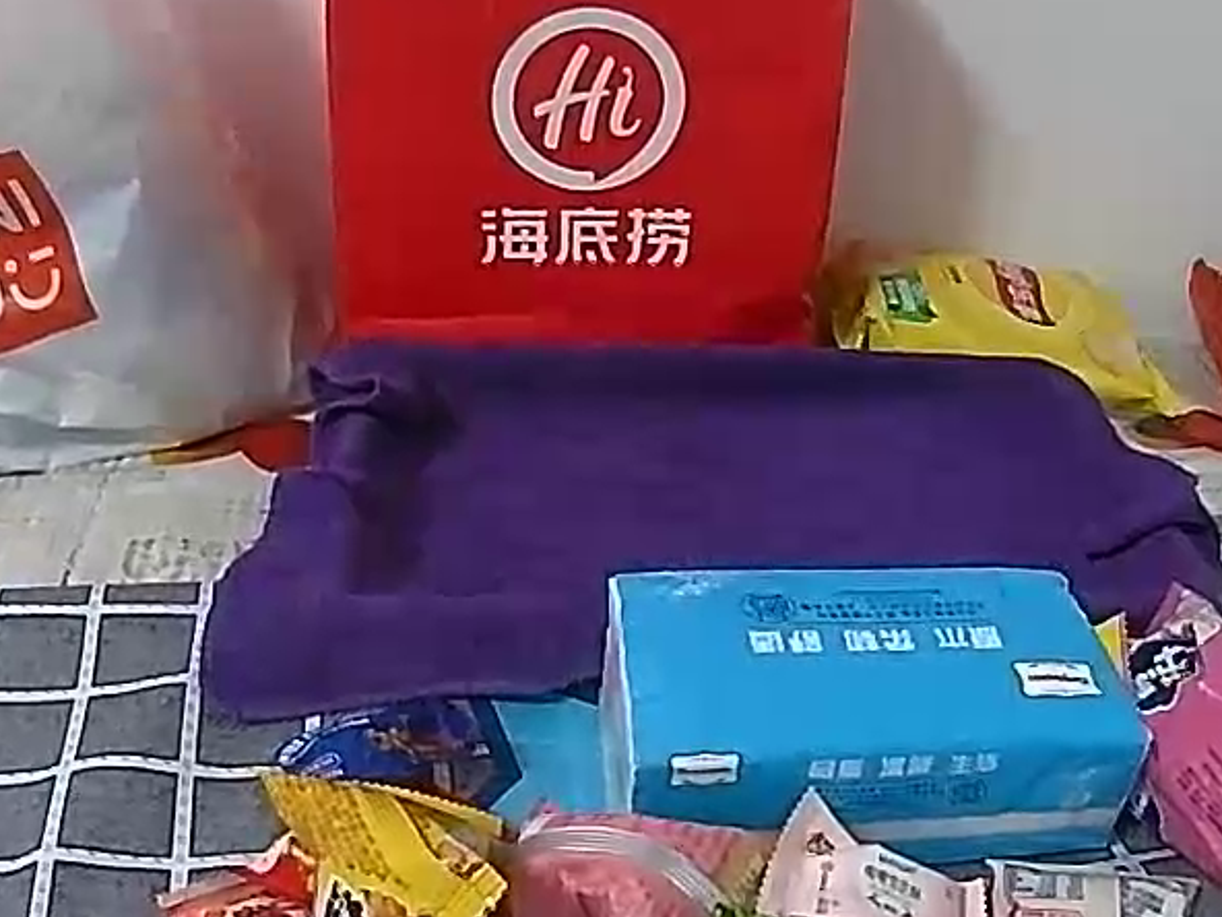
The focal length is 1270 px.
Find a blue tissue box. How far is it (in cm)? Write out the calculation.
Position in the image: (954, 713)
Edge pixels: (605, 716), (1138, 716)
Size in the image = 1138 - 605 = 533 px
True size: about 15.7 cm
Distance from the camera = focal length * true size / size in the image = 1270 * 15.7 / 533 = 37.4 cm
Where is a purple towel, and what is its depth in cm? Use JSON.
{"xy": [461, 517], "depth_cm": 51.7}
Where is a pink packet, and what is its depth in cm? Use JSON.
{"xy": [1218, 713], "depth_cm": 36.1}
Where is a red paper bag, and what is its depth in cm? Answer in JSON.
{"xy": [587, 42], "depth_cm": 50.8}
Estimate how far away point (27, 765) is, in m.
0.379
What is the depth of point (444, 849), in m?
0.281
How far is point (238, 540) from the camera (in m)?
0.499
